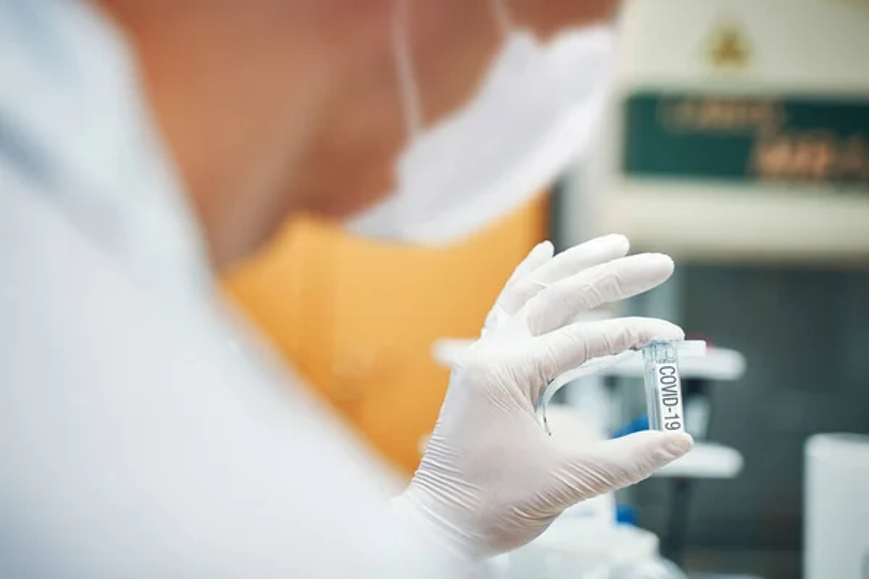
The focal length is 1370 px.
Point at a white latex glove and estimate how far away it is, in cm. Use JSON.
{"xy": [503, 390], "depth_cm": 63.5}
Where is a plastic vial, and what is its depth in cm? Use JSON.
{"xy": [664, 387], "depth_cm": 65.7}
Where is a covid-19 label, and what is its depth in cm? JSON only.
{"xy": [669, 397], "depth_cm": 66.1}
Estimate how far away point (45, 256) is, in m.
0.41
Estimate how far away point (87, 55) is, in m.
0.47
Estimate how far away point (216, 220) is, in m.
0.76
